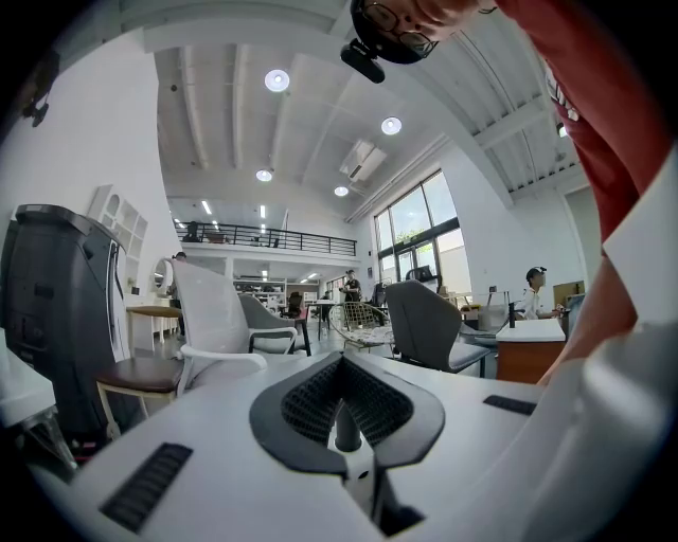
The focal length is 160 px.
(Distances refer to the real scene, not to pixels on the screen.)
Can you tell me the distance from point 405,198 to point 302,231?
12.546 feet

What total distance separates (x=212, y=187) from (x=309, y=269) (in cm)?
464.4

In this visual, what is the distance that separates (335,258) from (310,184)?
10.043 feet

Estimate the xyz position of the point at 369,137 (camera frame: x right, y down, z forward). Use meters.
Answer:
(0.899, -3.995, 3.791)

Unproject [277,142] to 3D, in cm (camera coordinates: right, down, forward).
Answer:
(-184.5, -395.6, 384.0)

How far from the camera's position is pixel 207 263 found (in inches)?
174.16

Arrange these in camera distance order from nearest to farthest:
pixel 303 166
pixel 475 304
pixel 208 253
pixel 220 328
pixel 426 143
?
pixel 220 328 < pixel 475 304 < pixel 426 143 < pixel 208 253 < pixel 303 166

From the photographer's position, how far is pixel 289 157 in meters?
4.518

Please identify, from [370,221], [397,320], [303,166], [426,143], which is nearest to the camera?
[397,320]

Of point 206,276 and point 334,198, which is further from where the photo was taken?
point 334,198

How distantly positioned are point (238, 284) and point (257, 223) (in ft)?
7.906

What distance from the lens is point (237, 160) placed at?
416.5 centimetres

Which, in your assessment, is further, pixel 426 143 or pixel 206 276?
pixel 426 143

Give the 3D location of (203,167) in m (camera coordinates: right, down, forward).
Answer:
(-4.724, -3.726, 4.003)

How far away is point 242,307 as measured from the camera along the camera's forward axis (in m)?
0.869

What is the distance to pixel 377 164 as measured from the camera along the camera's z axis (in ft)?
14.081

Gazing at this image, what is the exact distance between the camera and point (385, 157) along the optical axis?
401.6cm

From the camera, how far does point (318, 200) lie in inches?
236.57

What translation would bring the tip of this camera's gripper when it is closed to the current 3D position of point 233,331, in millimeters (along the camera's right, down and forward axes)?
(-521, 234, 566)

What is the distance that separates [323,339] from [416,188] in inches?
196.28

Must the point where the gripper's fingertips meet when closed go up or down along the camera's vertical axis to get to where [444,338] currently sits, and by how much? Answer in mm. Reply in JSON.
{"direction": "down", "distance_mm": 197}

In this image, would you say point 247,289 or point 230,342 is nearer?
point 230,342

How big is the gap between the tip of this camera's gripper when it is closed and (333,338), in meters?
3.433

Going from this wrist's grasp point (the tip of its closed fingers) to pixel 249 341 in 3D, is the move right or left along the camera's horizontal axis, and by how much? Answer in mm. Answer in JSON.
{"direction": "left", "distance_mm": 530}

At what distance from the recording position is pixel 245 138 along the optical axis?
143.28 inches

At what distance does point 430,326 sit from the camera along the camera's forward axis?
0.578 metres

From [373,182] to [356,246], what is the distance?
2605mm
